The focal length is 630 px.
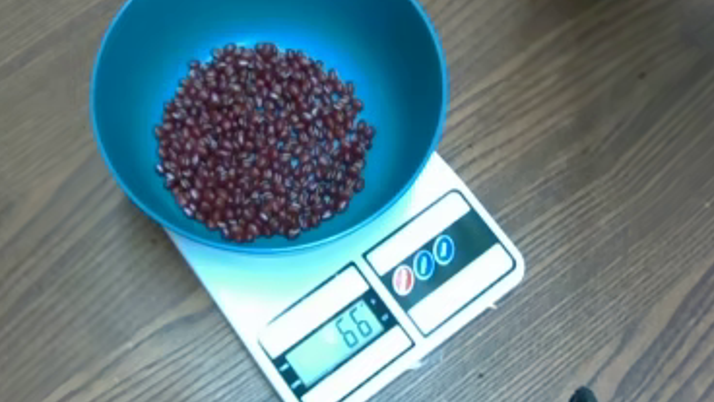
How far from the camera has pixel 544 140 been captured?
0.410 m

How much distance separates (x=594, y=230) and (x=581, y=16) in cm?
14.9

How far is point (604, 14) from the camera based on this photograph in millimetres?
447

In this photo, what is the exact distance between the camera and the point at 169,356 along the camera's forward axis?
342mm

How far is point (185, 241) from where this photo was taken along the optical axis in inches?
13.56

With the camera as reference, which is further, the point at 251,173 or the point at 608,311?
the point at 608,311

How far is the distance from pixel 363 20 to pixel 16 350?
26.8cm

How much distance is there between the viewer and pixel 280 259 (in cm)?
34.5

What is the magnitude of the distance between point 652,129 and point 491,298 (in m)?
0.157

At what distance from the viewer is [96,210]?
0.369m

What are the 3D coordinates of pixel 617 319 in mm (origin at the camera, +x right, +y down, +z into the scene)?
(142, 66, 374)

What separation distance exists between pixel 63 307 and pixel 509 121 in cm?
29.4

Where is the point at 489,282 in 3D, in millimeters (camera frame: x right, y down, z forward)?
(71, 45, 359)

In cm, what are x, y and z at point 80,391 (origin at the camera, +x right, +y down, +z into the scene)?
(-15.4, 10.6, 33.0)

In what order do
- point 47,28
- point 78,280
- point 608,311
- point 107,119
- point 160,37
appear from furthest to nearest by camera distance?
point 47,28 > point 608,311 > point 78,280 > point 160,37 > point 107,119

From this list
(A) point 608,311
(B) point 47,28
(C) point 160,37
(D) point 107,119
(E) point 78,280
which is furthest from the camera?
(B) point 47,28

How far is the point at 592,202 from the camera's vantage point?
0.398m

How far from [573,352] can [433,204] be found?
0.110 m

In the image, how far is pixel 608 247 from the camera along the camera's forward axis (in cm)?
38.9

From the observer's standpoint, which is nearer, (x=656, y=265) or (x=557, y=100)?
(x=656, y=265)

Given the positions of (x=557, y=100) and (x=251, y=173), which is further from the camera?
(x=557, y=100)

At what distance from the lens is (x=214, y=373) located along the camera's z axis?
341 mm

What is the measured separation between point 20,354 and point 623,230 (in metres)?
0.357
